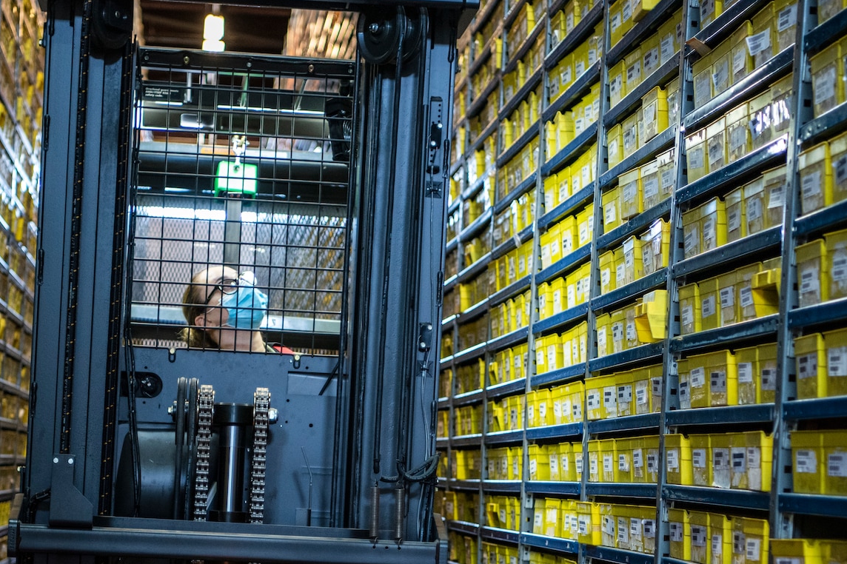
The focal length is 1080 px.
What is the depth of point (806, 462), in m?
2.971
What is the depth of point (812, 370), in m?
2.969
